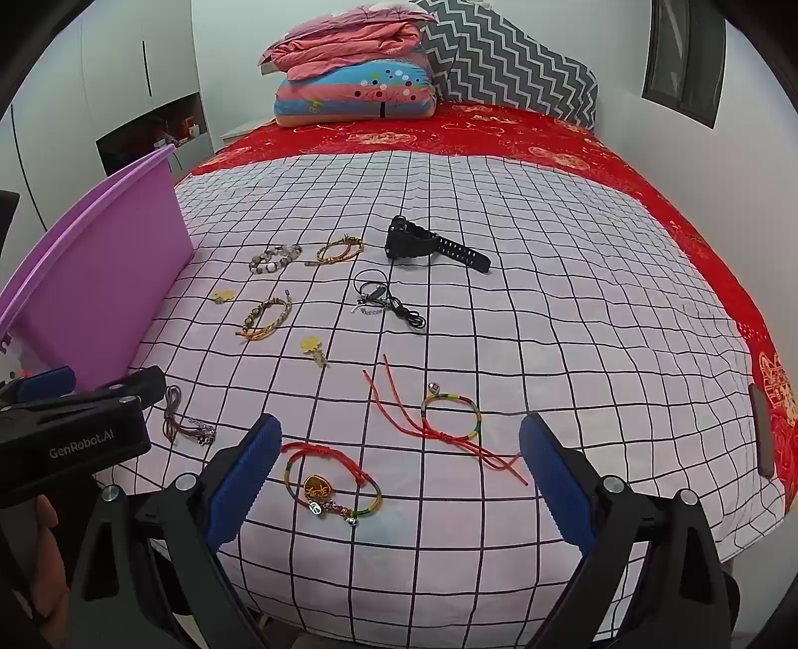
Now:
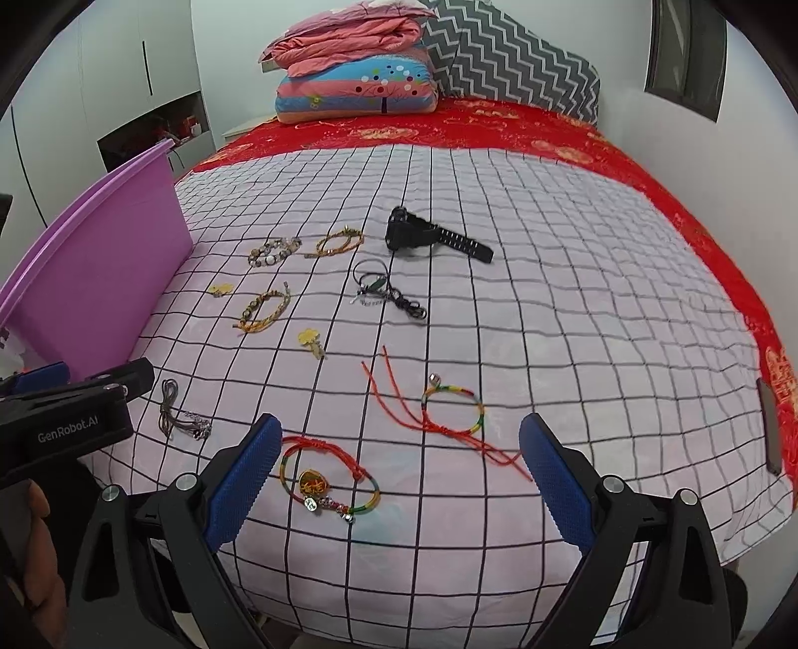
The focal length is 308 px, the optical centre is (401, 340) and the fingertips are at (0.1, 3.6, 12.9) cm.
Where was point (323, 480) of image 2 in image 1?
[327, 485]
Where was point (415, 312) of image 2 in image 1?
[414, 321]
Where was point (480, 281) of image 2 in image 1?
[477, 290]
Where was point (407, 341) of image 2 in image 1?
[407, 350]
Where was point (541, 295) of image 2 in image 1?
[537, 305]
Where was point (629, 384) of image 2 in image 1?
[621, 391]
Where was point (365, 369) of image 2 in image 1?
[366, 377]
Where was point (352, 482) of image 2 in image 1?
[355, 486]
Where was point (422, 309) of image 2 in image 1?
[421, 318]
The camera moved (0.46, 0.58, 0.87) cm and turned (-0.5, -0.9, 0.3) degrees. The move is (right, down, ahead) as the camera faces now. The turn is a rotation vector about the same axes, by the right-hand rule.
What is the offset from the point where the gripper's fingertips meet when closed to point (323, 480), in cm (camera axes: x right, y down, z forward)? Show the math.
Same point in image 1: (327, 485)
Lens distortion: large, but it has little effect on this depth
Corrected for the turn = (327, 485) rotated by (0.5, 0.9, -0.3) degrees = (333, 482)
Shift in x = 333 - 323 = 10 px
Pixels from centre = 333 - 401 = -68 px
Depth = (focal length · move right - pixels from centre · move ahead) / shift = (308 · 0.46 - (-68) · 0.87) / 10 = (141.68 - (-59.16)) / 10 = 200.84 / 10 = 20.1 cm
Right of the camera ≈ -5.6 cm
Down from the camera ≈ 10.1 cm
From the fingertips = (right, down, depth) - fingertips = (-5.6, 10.1, 20.1) - (0.1, 3.6, 12.9) = (-5.7, 6.5, 7.2) cm
Would the fingertips close on that exact spot? no
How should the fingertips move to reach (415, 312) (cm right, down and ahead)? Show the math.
Same point in image 1: (414, 321)
Lens distortion: small
Corrected for the turn = (414, 321) rotated by (0.5, 0.9, -0.3) degrees = (419, 318)
Shift in y = 318 - 312 = 6 px, too small to triangulate
Depth ≈ 29.8 cm
Right of the camera = (x - centre x) · depth / focal length = (415 - 401) · 29.8 / 308 = 1.4 cm
Down from the camera = (y - centre y) · depth / focal length = (312 - 340) · 29.8 / 308 = -2.7 cm
From the fingertips = (right, down, depth) - fingertips = (1.4, -2.7, 29.8) - (0.1, 3.6, 12.9) = (1.3, -6.3, 16.9) cm
Would the fingertips close on that exact spot? no
